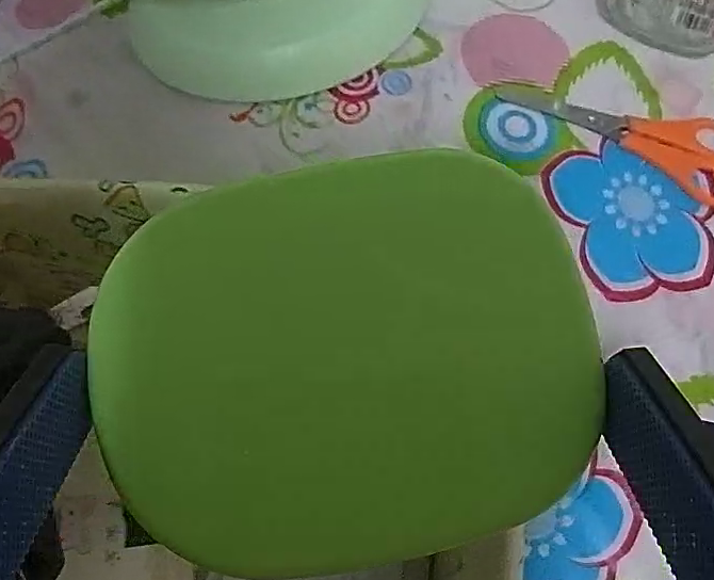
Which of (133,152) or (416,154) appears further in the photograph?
(133,152)

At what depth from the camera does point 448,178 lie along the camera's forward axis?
11.9cm

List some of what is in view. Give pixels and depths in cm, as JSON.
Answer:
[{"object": "flat green lid", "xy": [343, 361], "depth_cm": 11.1}]

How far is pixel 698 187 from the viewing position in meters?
0.275

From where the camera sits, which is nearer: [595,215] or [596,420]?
[596,420]

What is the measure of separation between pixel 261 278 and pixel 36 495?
5.4 centimetres

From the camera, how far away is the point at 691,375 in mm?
239

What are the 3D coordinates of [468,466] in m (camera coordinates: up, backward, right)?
(-0.031, -0.109, 0.019)

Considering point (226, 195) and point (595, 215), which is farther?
point (595, 215)

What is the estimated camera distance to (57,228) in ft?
0.615

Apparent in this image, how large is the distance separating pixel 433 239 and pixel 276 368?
1.40 inches

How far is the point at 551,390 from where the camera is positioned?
0.111 m

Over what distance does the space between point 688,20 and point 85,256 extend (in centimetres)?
29.8

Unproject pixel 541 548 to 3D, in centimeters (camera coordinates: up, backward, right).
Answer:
(-9.5, -21.8, 6.5)

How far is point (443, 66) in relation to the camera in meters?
0.314

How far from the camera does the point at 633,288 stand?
0.845ft

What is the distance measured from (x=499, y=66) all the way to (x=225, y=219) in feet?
0.787

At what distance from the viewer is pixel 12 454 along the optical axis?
8.4cm
